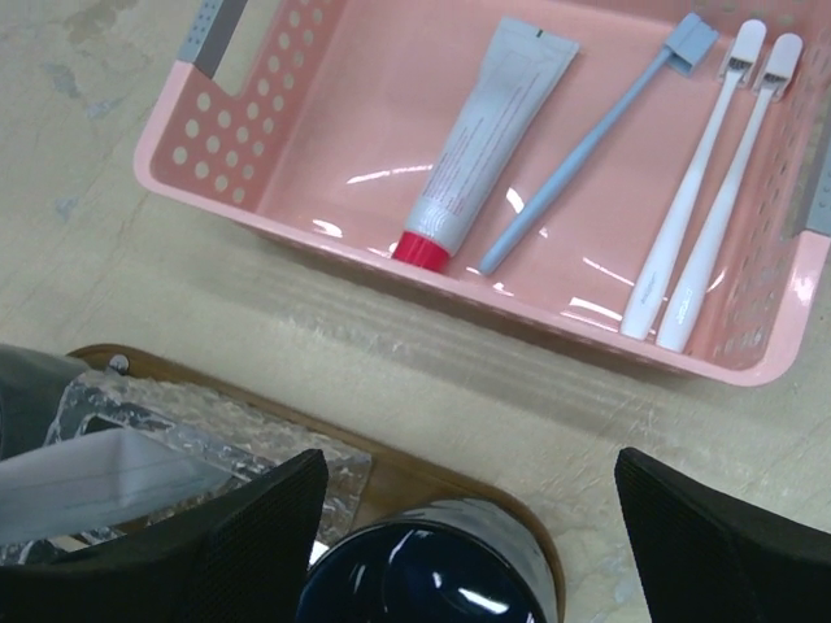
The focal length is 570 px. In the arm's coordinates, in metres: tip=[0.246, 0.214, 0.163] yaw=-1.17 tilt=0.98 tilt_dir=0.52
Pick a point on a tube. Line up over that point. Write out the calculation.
Tube: pixel (529, 55)
Going straight down, the gripper lands at: (523, 455)
Error right in the picture ≈ 0.012 m
Error up in the picture ≈ 0.218 m
Picture right, in the arm's axes = (cos(yaw), sin(yaw)) = (cos(-1.17), sin(-1.17)) = (0.390, -0.921)
Picture up, in the arm's axes = (-sin(yaw), cos(yaw)) = (0.921, 0.390)
Move = error right × picture right + error up × picture up = 0.012 × (0.390, -0.921) + 0.218 × (0.921, 0.390) = (0.205, 0.074) m
Goal = tip + move = (0.246, 0.214) + (0.205, 0.074) = (0.451, 0.288) m
Distance to move = √(0.205² + 0.074²) = 0.218 m
Lined up already (within 0.02 m)? 0.218 ≥ 0.02, so no
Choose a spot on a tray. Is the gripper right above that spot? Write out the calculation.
Tray: pixel (410, 480)
Going straight down, the gripper lands at: (523, 455)
Error right in the picture ≈ -0.053 m
Error up in the picture ≈ -0.011 m
Picture right, in the arm's axes = (cos(yaw), sin(yaw)) = (cos(-1.17), sin(-1.17)) = (0.390, -0.921)
Picture up, in the arm's axes = (-sin(yaw), cos(yaw)) = (0.921, 0.390)
Move = error right × picture right + error up × picture up = -0.053 × (0.390, -0.921) + (-0.011) × (0.921, 0.390) = (-0.031, 0.045) m
Goal = tip + move = (0.246, 0.214) + (-0.031, 0.045) = (0.215, 0.259) m
Distance to move = √((-0.031)² + 0.045²) = 0.055 m
Lined up (within 0.02 m)? 0.055 ≥ 0.02, so no
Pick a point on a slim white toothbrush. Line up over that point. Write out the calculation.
Slim white toothbrush: pixel (678, 323)
Going straight down, the gripper lands at: (523, 455)
Error right in the picture ≈ 0.081 m
Error up in the picture ≈ 0.062 m
Picture right, in the arm's axes = (cos(yaw), sin(yaw)) = (cos(-1.17), sin(-1.17)) = (0.390, -0.921)
Picture up, in the arm's axes = (-sin(yaw), cos(yaw)) = (0.921, 0.390)
Move = error right × picture right + error up × picture up = 0.081 × (0.390, -0.921) + 0.062 × (0.921, 0.390) = (0.089, -0.050) m
Goal = tip + move = (0.246, 0.214) + (0.089, -0.050) = (0.335, 0.164) m
Distance to move = √(0.089² + (-0.050)²) = 0.102 m
Lined up already (within 0.02 m)? 0.102 ≥ 0.02, so no
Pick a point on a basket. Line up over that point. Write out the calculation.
Basket: pixel (299, 156)
Going straight down, the gripper lands at: (523, 455)
Error right in the picture ≈ -0.129 m
Error up in the picture ≈ 0.176 m
Picture right, in the arm's axes = (cos(yaw), sin(yaw)) = (cos(-1.17), sin(-1.17)) = (0.390, -0.921)
Picture up, in the arm's axes = (-sin(yaw), cos(yaw)) = (0.921, 0.390)
Move = error right × picture right + error up × picture up = -0.129 × (0.390, -0.921) + 0.176 × (0.921, 0.390) = (0.112, 0.187) m
Goal = tip + move = (0.246, 0.214) + (0.112, 0.187) = (0.358, 0.401) m
Distance to move = √(0.112² + 0.187²) = 0.218 m
Lined up already (within 0.02 m)? 0.218 ≥ 0.02, so no
